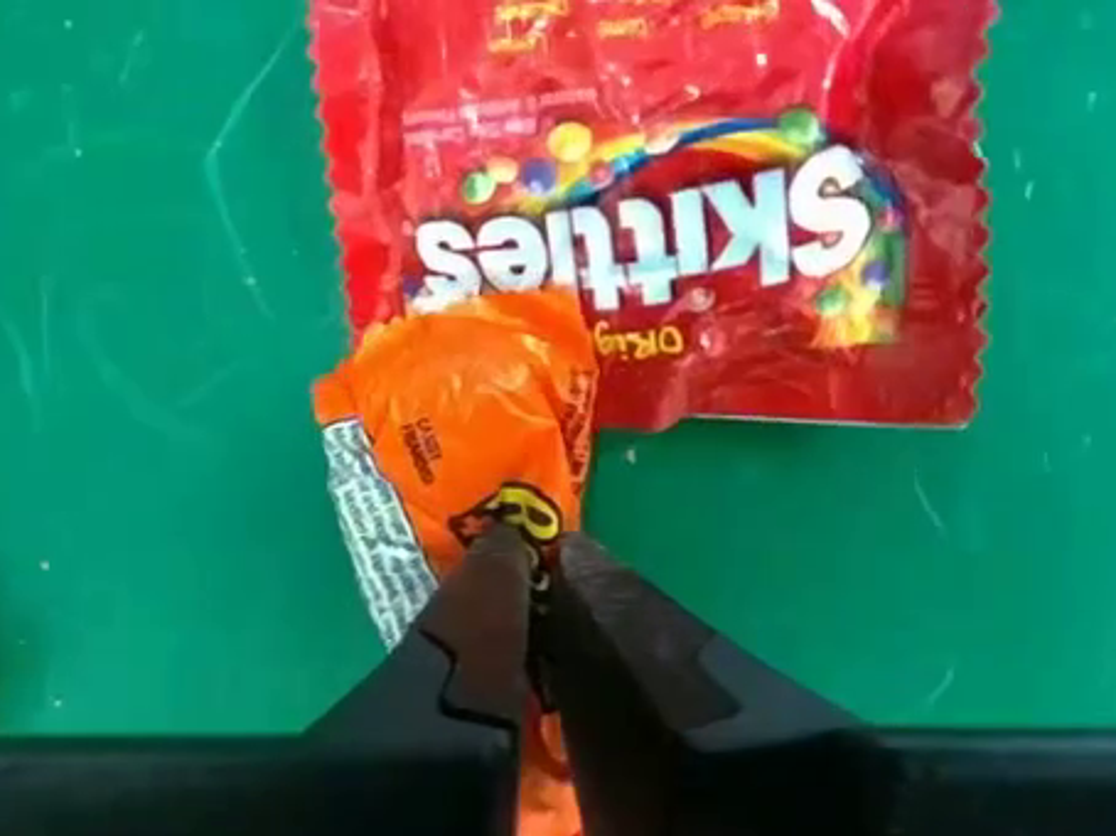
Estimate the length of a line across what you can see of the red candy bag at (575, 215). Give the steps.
Physical span: about 8.2 cm
Opposite edges: (335, 215), (979, 215)
Span in pixels = 979 - 335 = 644 px
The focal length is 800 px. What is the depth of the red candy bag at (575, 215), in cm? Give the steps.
Depth = focal length * physical span / span in pixels = 800 * 8.2 / 644 = 10.2 cm
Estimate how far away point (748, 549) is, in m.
0.114
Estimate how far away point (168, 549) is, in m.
0.128
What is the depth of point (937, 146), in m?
0.094
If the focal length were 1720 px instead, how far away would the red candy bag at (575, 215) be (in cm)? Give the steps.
Depth = focal length * physical span / span in pixels = 1720 * 8.2 / 644 = 21.9 cm
